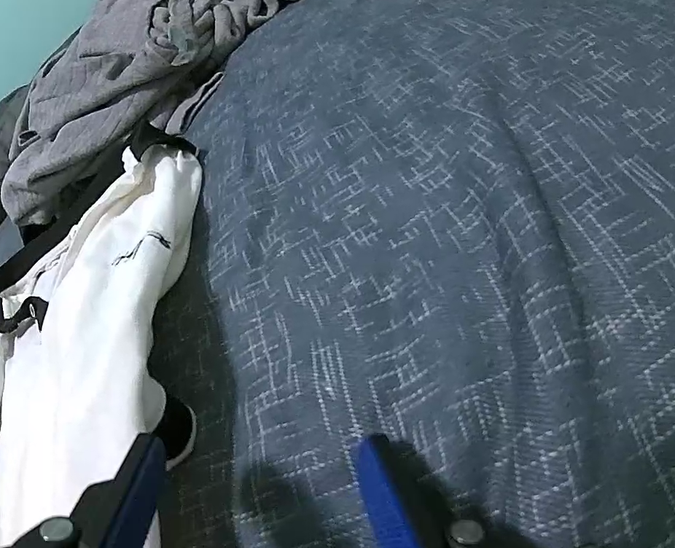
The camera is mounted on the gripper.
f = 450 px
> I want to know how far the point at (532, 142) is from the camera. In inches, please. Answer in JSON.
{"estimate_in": 6.0}
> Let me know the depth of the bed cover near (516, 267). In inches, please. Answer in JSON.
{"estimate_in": 5.0}
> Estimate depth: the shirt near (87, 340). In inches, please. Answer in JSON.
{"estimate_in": 7.1}
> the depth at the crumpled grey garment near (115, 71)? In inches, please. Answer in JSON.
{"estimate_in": 15.9}
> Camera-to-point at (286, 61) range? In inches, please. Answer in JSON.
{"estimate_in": 13.4}
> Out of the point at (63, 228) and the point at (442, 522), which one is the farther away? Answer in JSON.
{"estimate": "point at (63, 228)"}
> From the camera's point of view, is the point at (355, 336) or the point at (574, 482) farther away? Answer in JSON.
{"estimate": "point at (355, 336)"}
